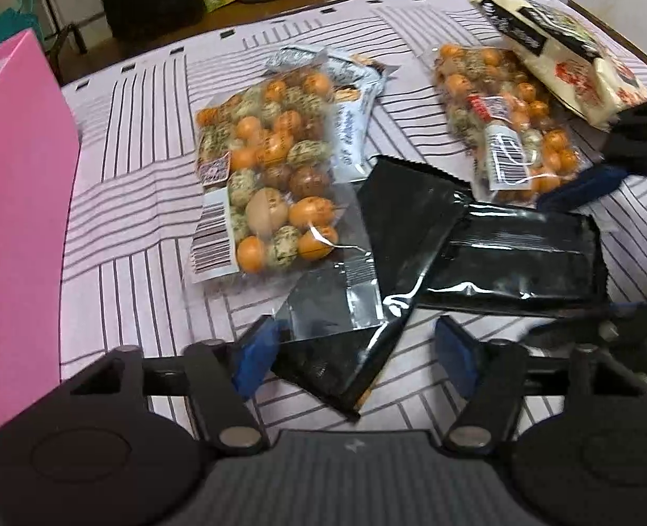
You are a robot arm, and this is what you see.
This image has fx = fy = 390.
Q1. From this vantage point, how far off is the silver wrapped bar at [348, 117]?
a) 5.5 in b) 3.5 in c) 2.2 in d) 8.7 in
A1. d

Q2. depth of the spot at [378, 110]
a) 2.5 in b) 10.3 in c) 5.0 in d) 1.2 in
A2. b

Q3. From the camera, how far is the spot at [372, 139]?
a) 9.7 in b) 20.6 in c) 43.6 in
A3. a

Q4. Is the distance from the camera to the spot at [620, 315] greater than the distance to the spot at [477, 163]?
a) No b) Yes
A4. a

